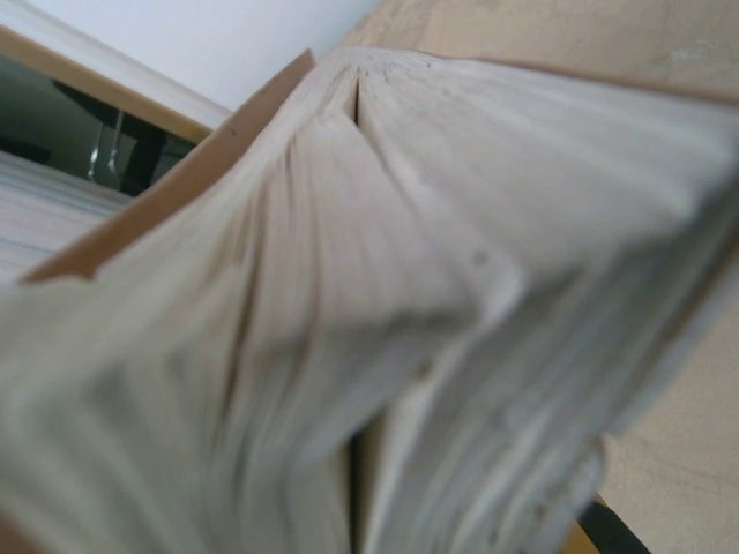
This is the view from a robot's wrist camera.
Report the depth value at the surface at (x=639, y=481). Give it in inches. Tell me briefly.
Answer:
About 9.4 inches.
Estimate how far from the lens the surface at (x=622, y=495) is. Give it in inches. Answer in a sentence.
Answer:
It's 9.5 inches away.
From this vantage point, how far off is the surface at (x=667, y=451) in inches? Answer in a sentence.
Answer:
The camera is 9.1 inches from the surface at (x=667, y=451).
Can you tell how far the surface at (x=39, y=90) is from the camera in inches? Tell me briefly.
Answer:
Somewhere near 98.4 inches.
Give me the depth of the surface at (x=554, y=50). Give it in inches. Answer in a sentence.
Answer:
The depth is 13.6 inches.
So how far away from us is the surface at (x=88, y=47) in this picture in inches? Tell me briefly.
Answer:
Somewhere near 26.7 inches.
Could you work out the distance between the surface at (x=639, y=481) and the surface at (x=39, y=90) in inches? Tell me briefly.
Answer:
Looks like 125.9 inches.
